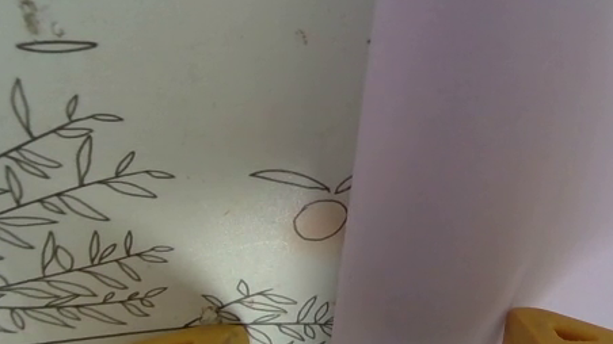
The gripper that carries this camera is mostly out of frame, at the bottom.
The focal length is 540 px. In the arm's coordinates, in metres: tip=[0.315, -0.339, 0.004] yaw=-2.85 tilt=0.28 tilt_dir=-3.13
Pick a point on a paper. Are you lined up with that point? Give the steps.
Paper: pixel (582, 76)
Going straight down, the gripper lands at: (364, 326)
Offset right in the image ≈ 0.035 m
Offset up in the image ≈ 0.044 m
Image right, in the arm's axes = (cos(yaw), sin(yaw)) = (cos(-2.85), sin(-2.85)) = (-0.958, -0.287)
Image up, in the arm's axes = (-sin(yaw), cos(yaw)) = (0.287, -0.958)
Move = offset right × image right + offset up × image up = 0.035 × (-0.958, -0.287) + 0.044 × (0.287, -0.958) = (-0.021, -0.052) m
Target = tip + move = (0.315, -0.339) + (-0.021, -0.052) = (0.294, -0.391) m
Distance to move = √((-0.021)² + (-0.052)²) = 0.056 m
Lined up (within 0.02 m)? 0.056 ≥ 0.02, so no
